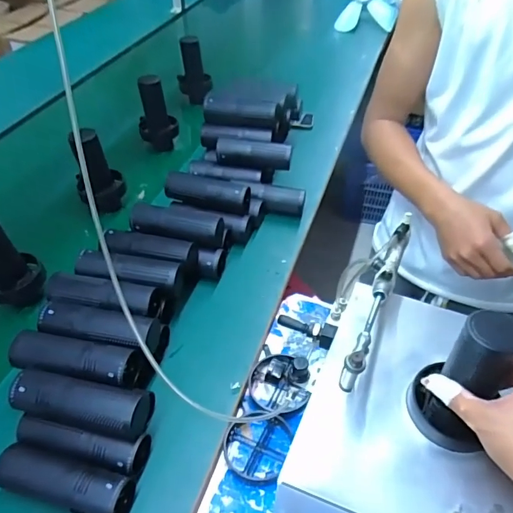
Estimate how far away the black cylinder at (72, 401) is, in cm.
52.9
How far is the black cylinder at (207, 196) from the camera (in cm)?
83.6
